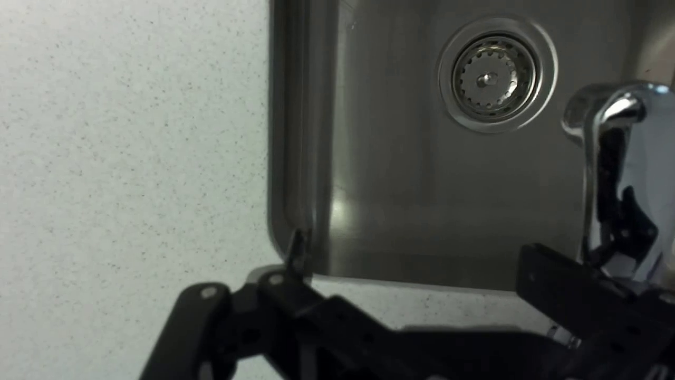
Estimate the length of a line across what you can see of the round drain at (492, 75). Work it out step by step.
Physical size ≈ 11.7 cm
Endpoints: (438, 75), (556, 75)
Size in the image = 556 - 438 = 118 px
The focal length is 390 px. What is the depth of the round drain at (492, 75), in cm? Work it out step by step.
Depth = focal length × physical size / size in the image = 390 × 11.7 / 118 = 38.7 cm
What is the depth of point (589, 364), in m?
0.074
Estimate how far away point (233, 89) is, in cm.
25.8
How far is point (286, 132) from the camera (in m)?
0.357
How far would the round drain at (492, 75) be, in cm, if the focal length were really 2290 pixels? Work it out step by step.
Depth = focal length × physical size / size in the image = 2290 × 11.7 / 118 = 227.1 cm
